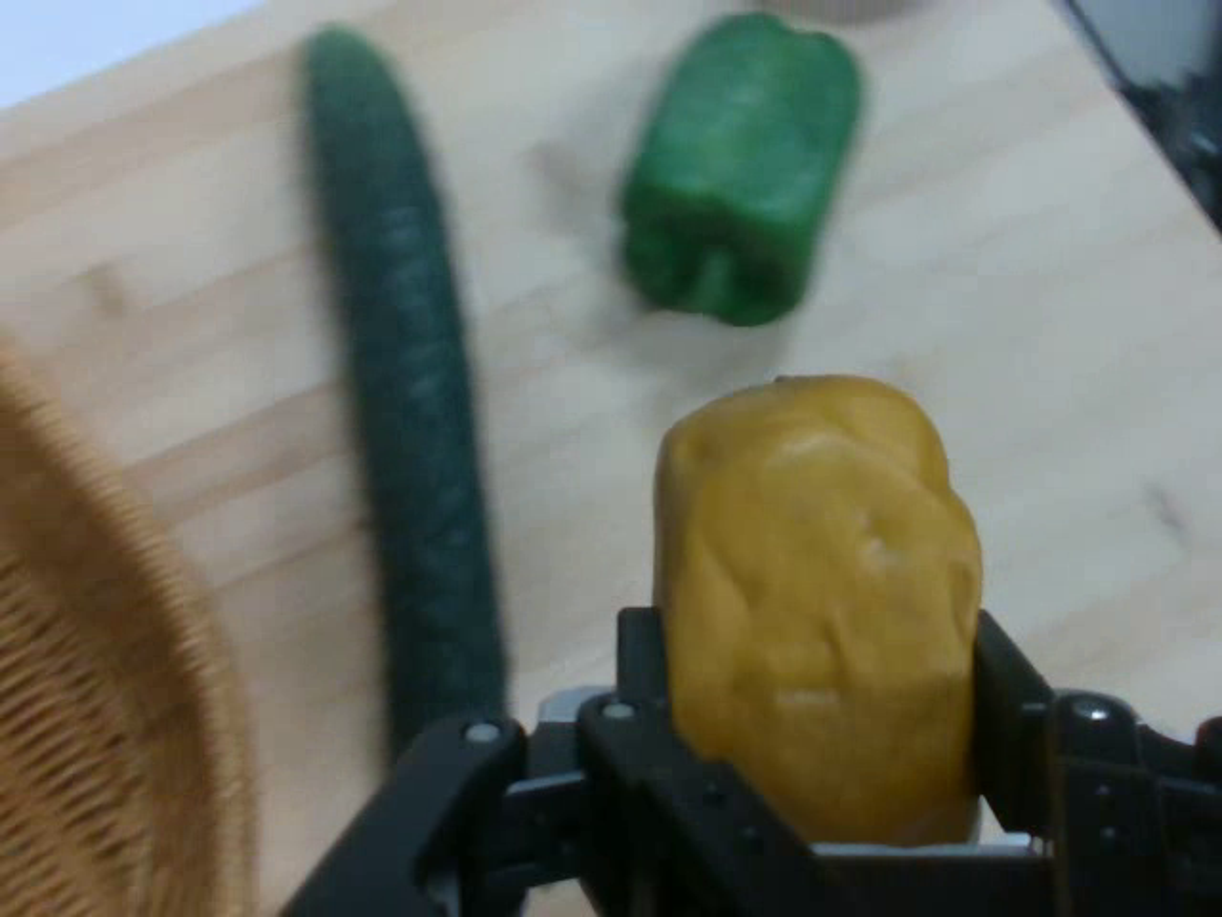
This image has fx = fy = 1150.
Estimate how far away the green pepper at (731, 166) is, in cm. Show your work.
True size ≈ 5.9 cm
Edges: (641, 137), (832, 199)
Apparent size = sqrt((832 - 641)^2 + (199 - 137)^2) = 201 px
Depth = focal length * true size / apparent size = 1150 * 5.9 / 201 = 33.8 cm
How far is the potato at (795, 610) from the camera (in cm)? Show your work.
True size ≈ 4.2 cm
Edges: (661, 610), (978, 610)
Apparent size = 978 - 661 = 317 px
Depth = focal length * true size / apparent size = 1150 * 4.2 / 317 = 15.2 cm
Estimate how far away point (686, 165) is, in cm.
33.5
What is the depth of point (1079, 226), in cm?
39.4
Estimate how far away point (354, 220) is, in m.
0.362
